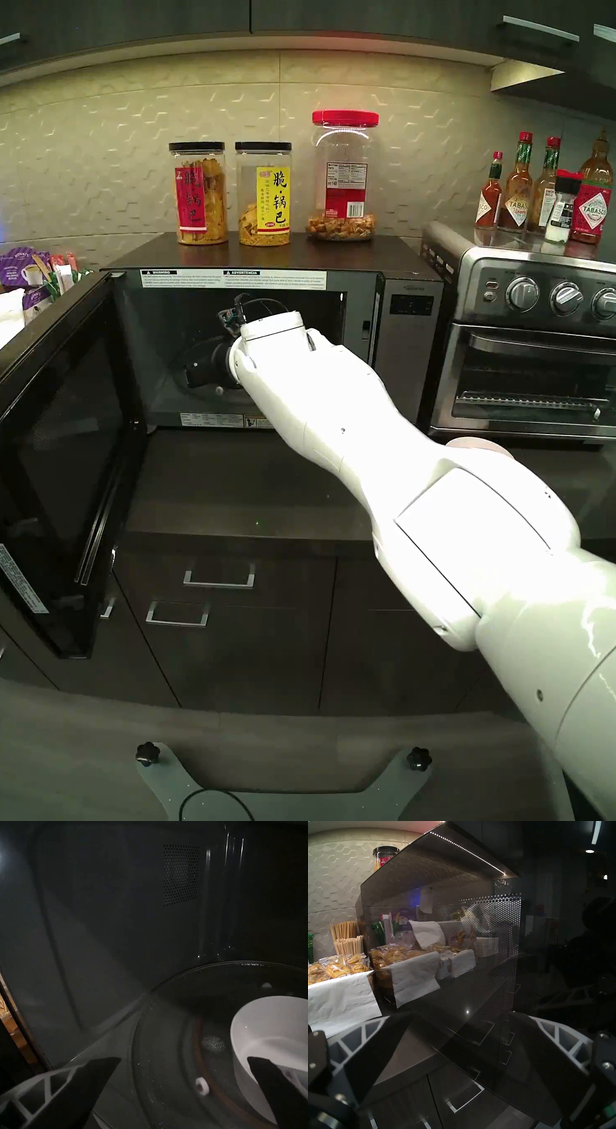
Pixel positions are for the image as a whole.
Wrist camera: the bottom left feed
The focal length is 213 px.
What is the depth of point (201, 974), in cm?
31.9
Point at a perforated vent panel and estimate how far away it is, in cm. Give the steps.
Pixel: (181, 874)
Edge pixels: (181, 845), (181, 902)
Span in the image = 902 - 845 = 57 px
Real span ≈ 6.4 cm
Distance from the camera = focal length × real span / span in the image = 213 × 6.4 / 57 = 23.9 cm
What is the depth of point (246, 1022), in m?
0.18
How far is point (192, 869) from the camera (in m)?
0.25
